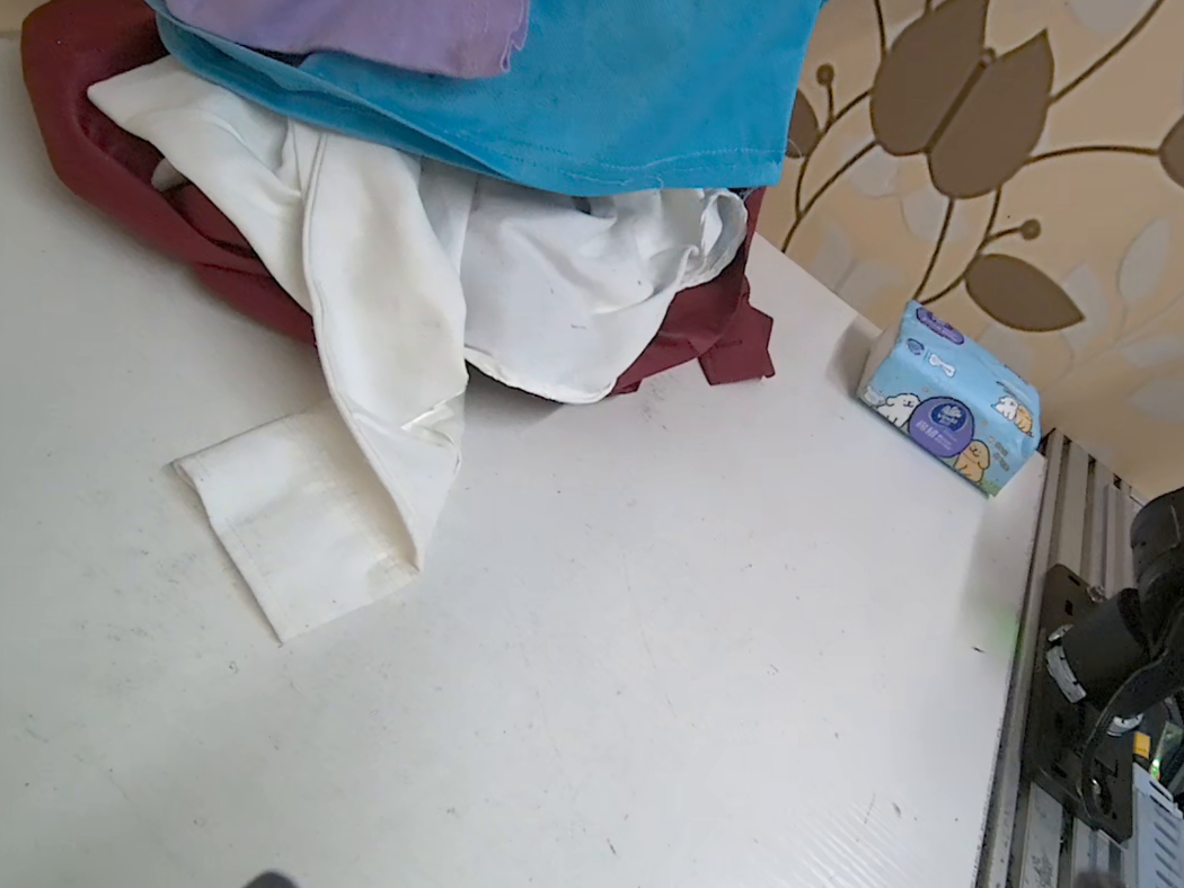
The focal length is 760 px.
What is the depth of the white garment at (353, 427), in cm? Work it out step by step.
Real size ~ 21.2 cm
Edge pixels: (305, 630), (417, 158)
Apparent size = sqrt((417 - 305)**2 + (630 - 158)**2) = 485 px
Depth = focal length * real size / apparent size = 760 * 21.2 / 485 = 33.2 cm
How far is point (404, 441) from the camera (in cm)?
35.6
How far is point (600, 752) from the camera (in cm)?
33.0
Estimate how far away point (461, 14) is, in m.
0.327
